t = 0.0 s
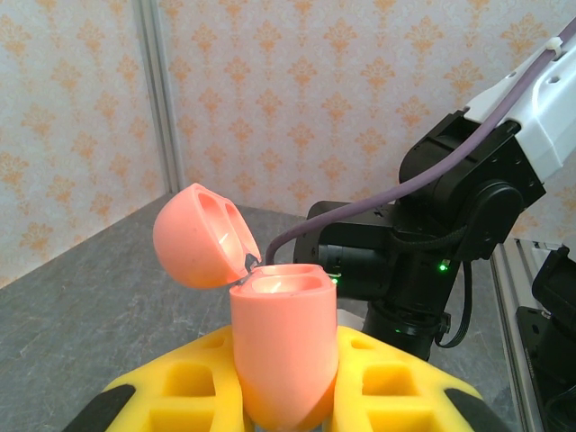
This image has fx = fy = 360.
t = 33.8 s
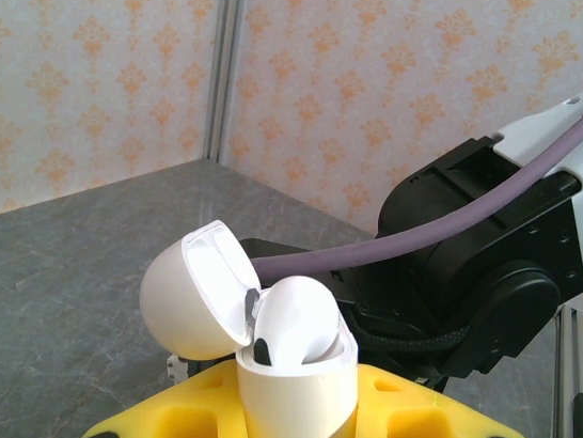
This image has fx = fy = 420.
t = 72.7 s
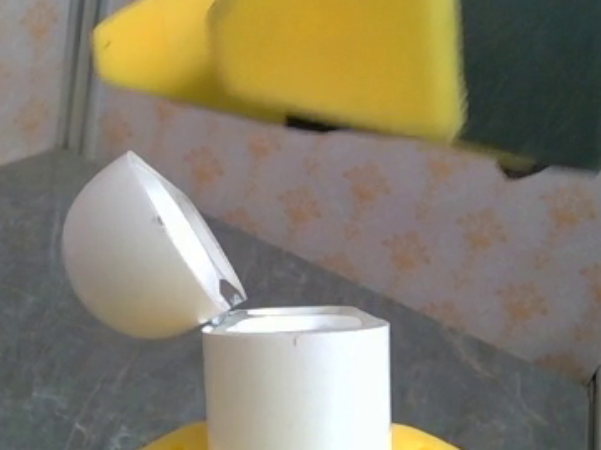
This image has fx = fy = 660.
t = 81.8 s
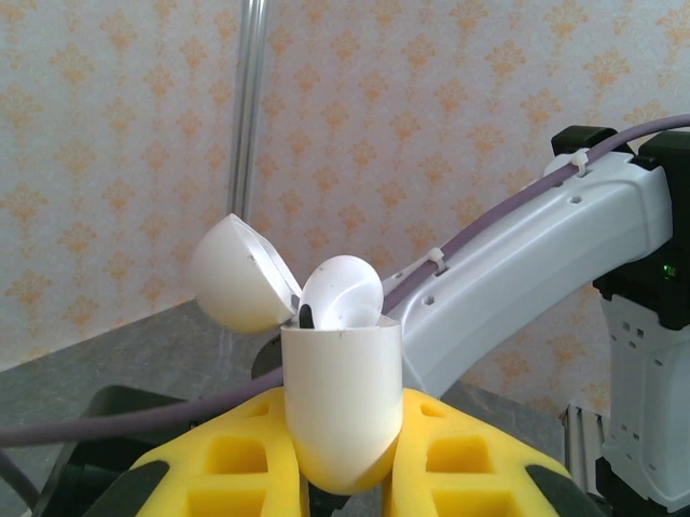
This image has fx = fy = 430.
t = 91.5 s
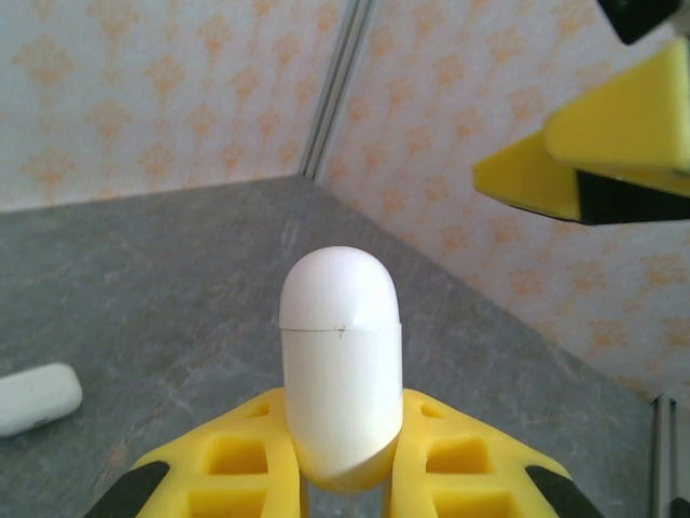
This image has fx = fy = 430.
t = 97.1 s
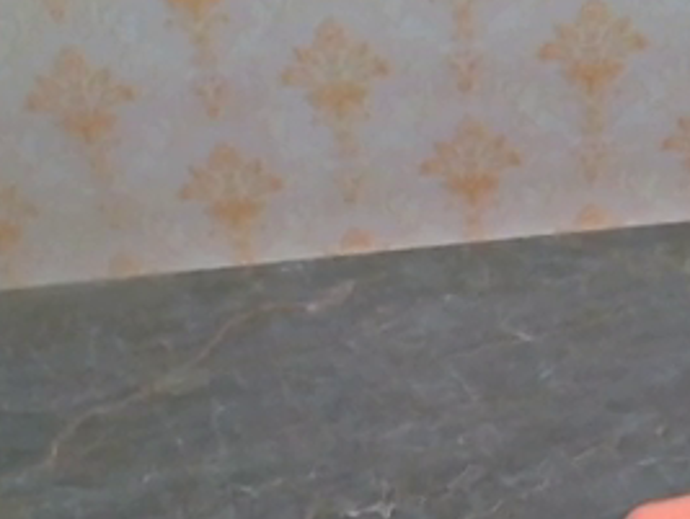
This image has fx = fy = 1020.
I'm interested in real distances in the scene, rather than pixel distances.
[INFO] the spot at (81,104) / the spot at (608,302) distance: 31.0 centimeters
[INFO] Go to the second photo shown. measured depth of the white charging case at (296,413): 6.6 centimeters
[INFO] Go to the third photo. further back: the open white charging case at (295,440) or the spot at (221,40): the spot at (221,40)
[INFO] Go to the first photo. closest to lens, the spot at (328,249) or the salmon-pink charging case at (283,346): the salmon-pink charging case at (283,346)
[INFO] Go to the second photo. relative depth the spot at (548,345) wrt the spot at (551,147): 39.6 centimeters
